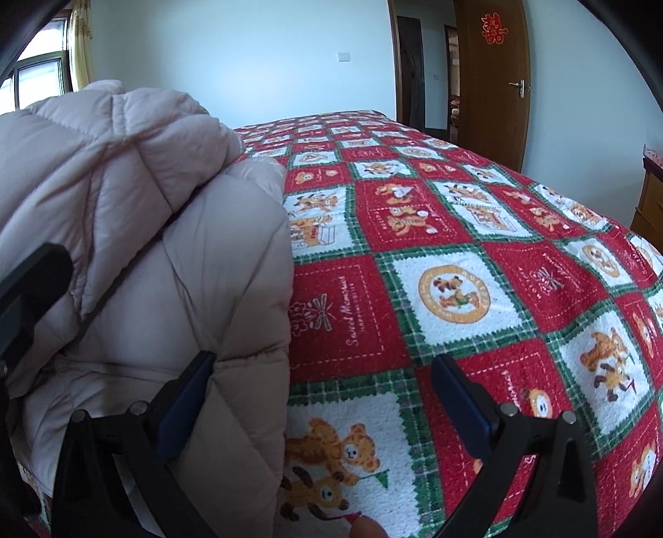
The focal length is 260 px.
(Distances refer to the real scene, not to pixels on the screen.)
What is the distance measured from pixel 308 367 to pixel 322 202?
0.194m

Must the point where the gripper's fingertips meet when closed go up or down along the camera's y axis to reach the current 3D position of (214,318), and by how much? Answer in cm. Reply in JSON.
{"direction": "up", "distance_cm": 2.1}

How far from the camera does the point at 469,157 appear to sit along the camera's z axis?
1.286 feet

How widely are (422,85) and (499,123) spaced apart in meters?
1.991

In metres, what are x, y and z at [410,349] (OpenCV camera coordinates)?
(0.047, 0.037, 0.131)

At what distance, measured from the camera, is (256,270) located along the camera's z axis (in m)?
0.113

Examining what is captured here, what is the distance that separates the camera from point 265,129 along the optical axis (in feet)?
2.874

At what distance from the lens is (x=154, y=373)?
9.0cm

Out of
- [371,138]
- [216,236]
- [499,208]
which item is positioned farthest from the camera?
[371,138]

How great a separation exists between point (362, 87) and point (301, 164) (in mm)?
1977

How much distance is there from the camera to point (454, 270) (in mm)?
171

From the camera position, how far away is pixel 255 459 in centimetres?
7.2

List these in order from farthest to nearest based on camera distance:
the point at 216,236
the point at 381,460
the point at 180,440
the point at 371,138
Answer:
the point at 371,138, the point at 216,236, the point at 381,460, the point at 180,440

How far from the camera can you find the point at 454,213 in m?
0.229

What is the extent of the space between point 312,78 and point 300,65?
15.6 centimetres

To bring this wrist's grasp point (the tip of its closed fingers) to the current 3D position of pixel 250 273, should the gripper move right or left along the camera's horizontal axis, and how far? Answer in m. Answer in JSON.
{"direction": "left", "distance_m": 0.034}

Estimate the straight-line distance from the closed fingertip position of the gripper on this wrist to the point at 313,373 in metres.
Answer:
0.014

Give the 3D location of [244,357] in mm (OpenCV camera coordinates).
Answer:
(-32, 30, 96)

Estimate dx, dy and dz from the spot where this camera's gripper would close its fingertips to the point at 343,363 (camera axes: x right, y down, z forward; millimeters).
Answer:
(10, 7, 2)

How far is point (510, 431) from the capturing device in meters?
0.048

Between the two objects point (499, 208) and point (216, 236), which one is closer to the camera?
point (216, 236)

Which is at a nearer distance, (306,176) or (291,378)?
(291,378)

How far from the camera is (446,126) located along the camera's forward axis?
3.209m

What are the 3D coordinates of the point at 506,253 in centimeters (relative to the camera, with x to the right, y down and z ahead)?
(15.8, -2.6, 17.8)

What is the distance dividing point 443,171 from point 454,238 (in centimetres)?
19.7

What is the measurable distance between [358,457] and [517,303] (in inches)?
5.59

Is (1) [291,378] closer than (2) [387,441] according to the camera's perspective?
No
